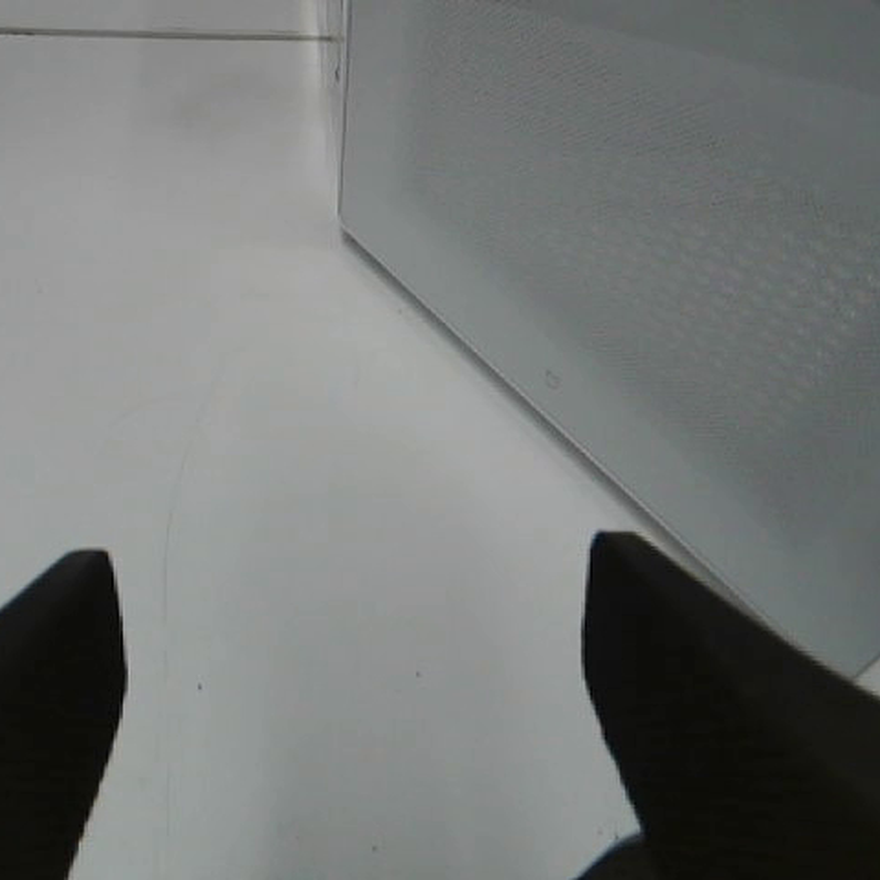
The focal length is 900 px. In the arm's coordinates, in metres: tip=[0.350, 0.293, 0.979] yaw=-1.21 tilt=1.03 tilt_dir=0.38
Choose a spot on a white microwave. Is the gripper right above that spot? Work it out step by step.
White microwave: at (664, 206)
Going straight down, the gripper lands: below the picture
Gap right in the picture ~ 0.115 m
Gap up in the picture ~ 0.216 m
Picture right, in the arm's axes = (cos(yaw), sin(yaw)) = (cos(-1.21), sin(-1.21)) = (0.353, -0.936)
Picture up, in the arm's axes = (-sin(yaw), cos(yaw)) = (0.936, 0.353)
Move = gap right * picture right + gap up * picture up = 0.115 * (0.353, -0.936) + 0.216 * (0.936, 0.353) = (0.243, -0.031) m
New position = tip + move = (0.350, 0.293) + (0.243, -0.031) = (0.593, 0.262) m
Distance to move = sqrt(0.243**2 + (-0.031)**2) = 0.245 m
Lined up (within 0.02 m)? 0.245 >= 0.02, so no
